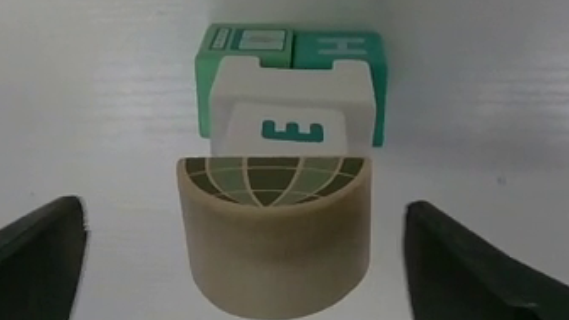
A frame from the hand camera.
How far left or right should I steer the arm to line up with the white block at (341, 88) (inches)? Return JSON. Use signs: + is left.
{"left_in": -1.0}
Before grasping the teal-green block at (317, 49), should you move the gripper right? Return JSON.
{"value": true}
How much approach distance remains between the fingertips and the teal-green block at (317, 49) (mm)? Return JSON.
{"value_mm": 75}
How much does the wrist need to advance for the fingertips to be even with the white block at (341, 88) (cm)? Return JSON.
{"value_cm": 4.7}
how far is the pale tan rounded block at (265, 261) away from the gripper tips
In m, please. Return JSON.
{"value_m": 0.015}
